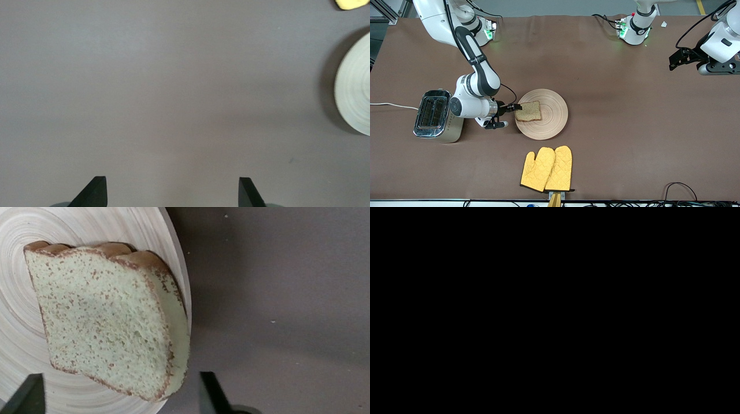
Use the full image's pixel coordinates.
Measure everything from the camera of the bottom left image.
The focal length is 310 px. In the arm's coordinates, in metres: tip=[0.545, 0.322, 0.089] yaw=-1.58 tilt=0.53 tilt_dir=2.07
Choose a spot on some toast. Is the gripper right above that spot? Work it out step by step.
Toast: pixel (111, 320)
Where the gripper would land: (149, 346)
Error right in the picture ≈ -0.032 m
Error up in the picture ≈ 0.007 m
Picture right, in the arm's axes = (cos(yaw), sin(yaw)) = (cos(-1.58), sin(-1.58)) = (-0.009, -1.000)
Picture up, in the arm's axes = (-sin(yaw), cos(yaw)) = (1.000, -0.009)
Move = error right × picture right + error up × picture up = -0.032 × (-0.009, -1.000) + 0.007 × (1.000, -0.009) = (0.007, 0.032) m
Goal = tip + move = (0.545, 0.322) + (0.007, 0.032) = (0.552, 0.354) m
Length of the move = √(0.007² + 0.032²) = 0.033 m
Lined up (within 0.02 m)? 0.033 ≥ 0.02, so no
